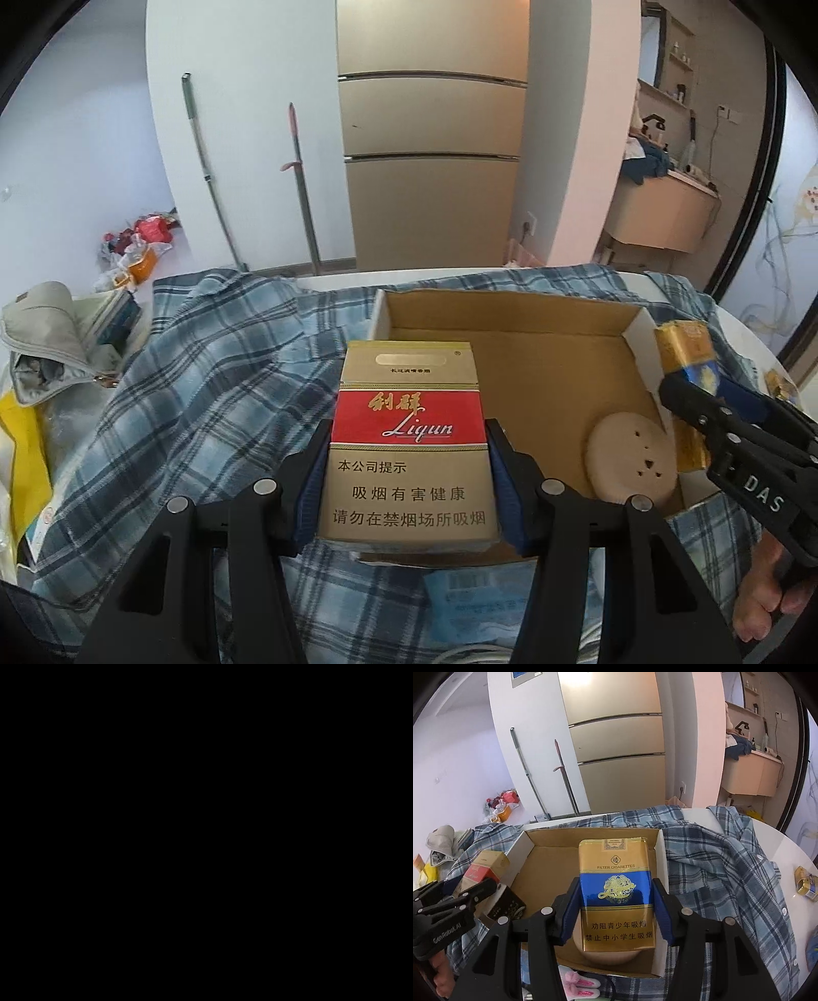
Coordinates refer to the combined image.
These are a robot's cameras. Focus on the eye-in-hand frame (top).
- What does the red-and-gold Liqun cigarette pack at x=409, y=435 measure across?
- around 2.1 inches
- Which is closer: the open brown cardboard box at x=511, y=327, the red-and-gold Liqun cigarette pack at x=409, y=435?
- the red-and-gold Liqun cigarette pack
